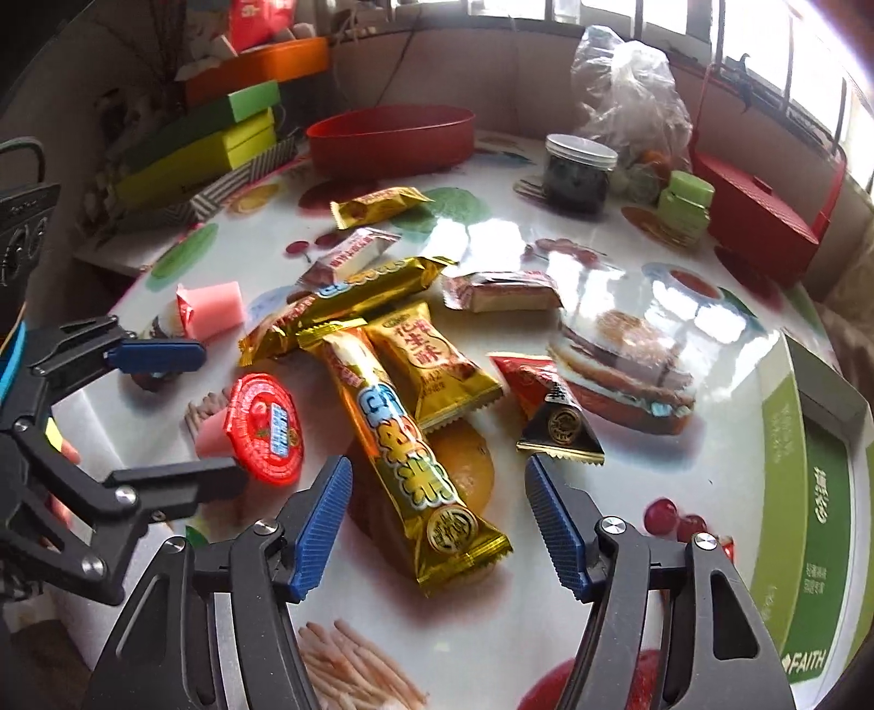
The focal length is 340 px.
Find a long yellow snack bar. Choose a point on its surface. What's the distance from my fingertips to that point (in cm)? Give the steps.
Where the fingertips would meet: at (438, 464), depth ≈ 12.9 cm
Long yellow snack bar: at (377, 287), depth ≈ 18.0 cm
Forward = object depth − fingertip depth = 18.0 − 12.9 = 5.1 cm
Right of the fingertips ≈ -3.3 cm
Down from the fingertips ≈ -8.3 cm
Straight-line distance = √(forward² + right² + down²) = √(5.1² + (-3.3)² + (-8.3)²) = 10.3 cm
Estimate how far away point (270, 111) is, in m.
0.368
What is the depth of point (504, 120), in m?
0.441
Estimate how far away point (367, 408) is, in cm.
13.0
